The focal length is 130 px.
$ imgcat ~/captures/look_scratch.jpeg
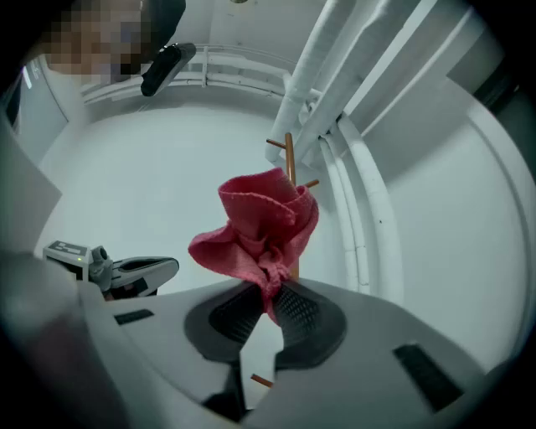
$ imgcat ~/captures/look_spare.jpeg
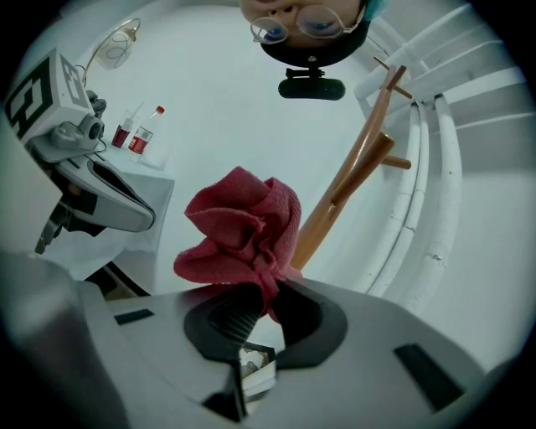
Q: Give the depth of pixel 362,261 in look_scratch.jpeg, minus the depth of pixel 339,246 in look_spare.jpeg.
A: -0.166 m
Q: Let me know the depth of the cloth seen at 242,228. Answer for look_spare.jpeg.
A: about 0.100 m
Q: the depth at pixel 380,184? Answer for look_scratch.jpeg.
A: about 0.382 m
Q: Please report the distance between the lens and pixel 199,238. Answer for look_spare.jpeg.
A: about 0.522 m
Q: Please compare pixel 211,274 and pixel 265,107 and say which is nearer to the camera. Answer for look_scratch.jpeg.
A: pixel 211,274
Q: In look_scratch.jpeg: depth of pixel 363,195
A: about 0.688 m
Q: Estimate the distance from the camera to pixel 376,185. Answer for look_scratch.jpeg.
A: about 0.395 m
